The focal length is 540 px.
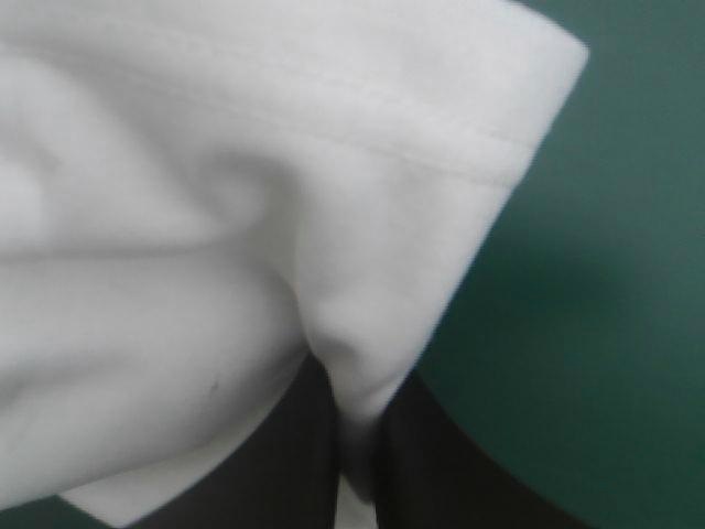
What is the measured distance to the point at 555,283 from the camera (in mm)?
125

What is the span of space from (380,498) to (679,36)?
0.343ft

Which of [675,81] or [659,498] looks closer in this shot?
[675,81]

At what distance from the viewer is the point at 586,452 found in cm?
13.6

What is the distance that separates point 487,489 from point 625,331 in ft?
0.247

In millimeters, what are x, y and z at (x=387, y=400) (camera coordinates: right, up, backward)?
(6, -27, -93)

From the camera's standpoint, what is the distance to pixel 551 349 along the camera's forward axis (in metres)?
0.129

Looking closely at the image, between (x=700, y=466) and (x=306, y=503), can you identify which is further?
(x=700, y=466)

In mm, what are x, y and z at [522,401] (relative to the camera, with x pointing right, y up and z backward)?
(42, -40, -134)

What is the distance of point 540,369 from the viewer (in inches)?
5.14

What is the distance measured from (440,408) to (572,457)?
0.218ft

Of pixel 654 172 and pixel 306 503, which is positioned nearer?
pixel 306 503

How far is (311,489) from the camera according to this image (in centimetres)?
6.7

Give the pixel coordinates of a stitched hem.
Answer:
[442, 126]

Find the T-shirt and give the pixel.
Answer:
(220,220)

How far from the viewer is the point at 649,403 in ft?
0.428

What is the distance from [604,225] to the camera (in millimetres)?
120

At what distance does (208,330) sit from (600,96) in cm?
9.3

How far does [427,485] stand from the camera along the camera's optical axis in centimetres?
6.9
